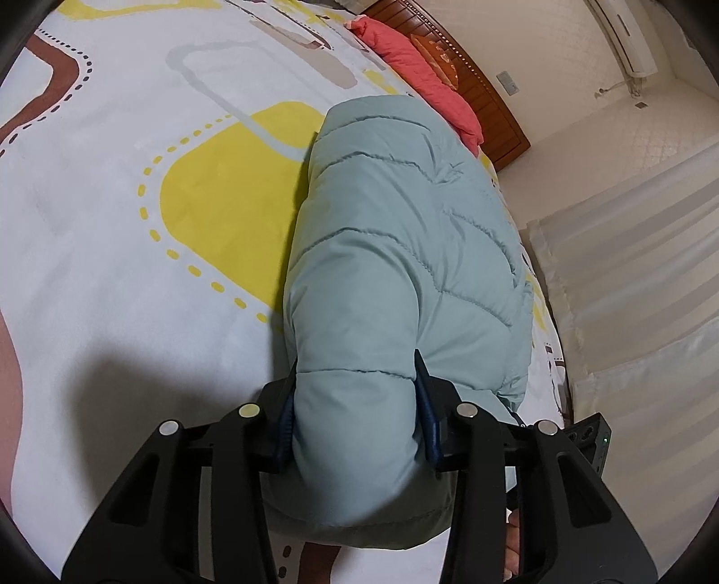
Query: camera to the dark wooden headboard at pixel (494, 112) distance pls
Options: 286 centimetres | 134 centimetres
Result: 134 centimetres
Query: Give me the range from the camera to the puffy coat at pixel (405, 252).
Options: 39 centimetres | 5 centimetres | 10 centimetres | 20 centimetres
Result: 10 centimetres
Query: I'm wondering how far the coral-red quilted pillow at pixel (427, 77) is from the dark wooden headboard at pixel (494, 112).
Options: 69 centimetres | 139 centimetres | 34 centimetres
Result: 69 centimetres
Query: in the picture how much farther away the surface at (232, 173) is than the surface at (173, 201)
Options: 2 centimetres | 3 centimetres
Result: 3 centimetres
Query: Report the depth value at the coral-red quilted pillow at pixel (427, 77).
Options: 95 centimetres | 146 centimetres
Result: 95 centimetres
